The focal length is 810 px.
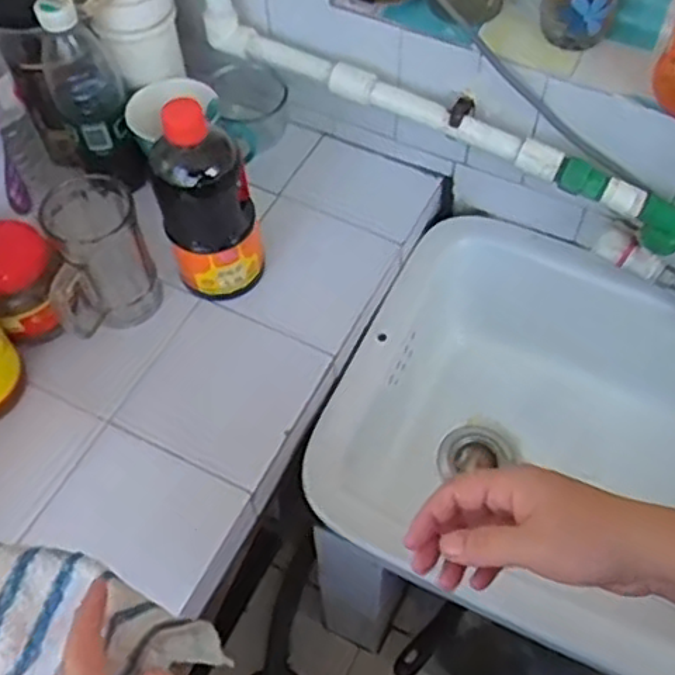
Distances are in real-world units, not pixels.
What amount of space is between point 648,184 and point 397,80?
278 millimetres

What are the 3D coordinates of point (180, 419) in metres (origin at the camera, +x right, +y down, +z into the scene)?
(-0.160, 0.083, 0.858)

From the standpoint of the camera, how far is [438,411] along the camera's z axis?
1148mm

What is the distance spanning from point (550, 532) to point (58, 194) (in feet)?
1.781

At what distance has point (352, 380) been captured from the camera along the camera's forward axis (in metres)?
1.156

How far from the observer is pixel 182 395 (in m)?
0.854

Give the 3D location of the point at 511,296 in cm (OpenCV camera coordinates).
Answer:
(20.6, -4.9, 94.8)

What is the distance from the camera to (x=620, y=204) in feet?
2.467

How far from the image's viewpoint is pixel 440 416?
115.1 centimetres

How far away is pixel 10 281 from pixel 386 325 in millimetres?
504

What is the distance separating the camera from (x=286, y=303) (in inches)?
35.30

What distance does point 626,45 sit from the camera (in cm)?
76.2

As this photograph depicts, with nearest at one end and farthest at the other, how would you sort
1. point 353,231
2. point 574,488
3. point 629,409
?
point 574,488
point 353,231
point 629,409

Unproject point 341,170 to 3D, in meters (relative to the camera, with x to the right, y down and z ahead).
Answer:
(0.005, -0.198, 0.955)

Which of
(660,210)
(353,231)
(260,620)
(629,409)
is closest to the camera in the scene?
(660,210)

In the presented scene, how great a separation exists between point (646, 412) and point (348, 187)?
45.8 cm

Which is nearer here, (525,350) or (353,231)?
(353,231)

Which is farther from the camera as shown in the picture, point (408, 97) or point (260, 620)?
point (260, 620)

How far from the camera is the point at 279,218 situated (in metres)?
0.891

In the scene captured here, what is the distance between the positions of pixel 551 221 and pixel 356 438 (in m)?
0.481

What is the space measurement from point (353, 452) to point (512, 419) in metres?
0.252

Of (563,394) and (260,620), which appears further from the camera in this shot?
(260,620)

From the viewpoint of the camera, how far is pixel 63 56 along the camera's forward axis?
0.754 meters
